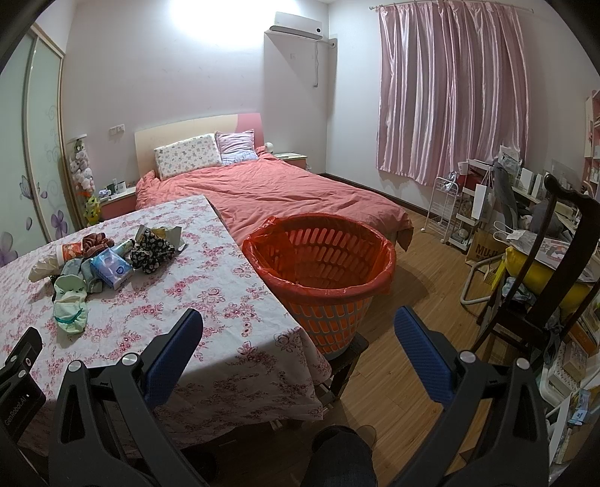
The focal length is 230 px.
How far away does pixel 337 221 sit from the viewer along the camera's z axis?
53.5 centimetres

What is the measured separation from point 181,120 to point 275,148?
1260mm

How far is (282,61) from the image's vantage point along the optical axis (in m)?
2.31

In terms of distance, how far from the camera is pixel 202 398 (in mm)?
207

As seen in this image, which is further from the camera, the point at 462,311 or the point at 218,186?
the point at 218,186

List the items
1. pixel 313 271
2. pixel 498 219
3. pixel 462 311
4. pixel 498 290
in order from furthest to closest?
pixel 498 219
pixel 462 311
pixel 498 290
pixel 313 271

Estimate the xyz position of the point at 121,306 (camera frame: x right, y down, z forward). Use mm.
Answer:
(-265, 93, 258)

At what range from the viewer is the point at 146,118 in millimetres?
1764

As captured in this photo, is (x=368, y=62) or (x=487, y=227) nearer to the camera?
(x=487, y=227)

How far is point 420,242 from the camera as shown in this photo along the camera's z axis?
1.83 meters

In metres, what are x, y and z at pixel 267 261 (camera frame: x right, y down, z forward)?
(-0.067, 0.034, 0.452)

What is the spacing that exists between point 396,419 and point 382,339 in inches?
16.47

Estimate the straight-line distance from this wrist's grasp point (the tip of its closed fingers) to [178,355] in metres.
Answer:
0.07

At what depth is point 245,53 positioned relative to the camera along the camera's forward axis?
2008 millimetres

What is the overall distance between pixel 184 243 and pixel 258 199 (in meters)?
1.00

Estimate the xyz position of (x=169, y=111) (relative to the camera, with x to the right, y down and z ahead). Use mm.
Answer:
(-1395, -1396, 1883)

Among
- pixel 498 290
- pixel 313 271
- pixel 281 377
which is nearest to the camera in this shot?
pixel 281 377

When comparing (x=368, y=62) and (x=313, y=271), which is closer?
(x=313, y=271)

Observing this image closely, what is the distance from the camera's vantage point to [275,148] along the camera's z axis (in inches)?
111.54

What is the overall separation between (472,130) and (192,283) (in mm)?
2340

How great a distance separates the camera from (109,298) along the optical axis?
267 mm

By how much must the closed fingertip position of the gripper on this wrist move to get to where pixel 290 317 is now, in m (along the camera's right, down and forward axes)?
(-0.014, 0.052, 0.143)

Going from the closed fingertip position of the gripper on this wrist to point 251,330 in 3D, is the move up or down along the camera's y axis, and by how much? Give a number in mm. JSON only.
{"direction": "down", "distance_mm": 63}

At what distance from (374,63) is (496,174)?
2.20m

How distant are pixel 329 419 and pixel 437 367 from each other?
86.9 centimetres

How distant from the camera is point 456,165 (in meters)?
1.78

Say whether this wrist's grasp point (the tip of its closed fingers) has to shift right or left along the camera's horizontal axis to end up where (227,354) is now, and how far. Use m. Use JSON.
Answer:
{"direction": "left", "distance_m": 0.080}
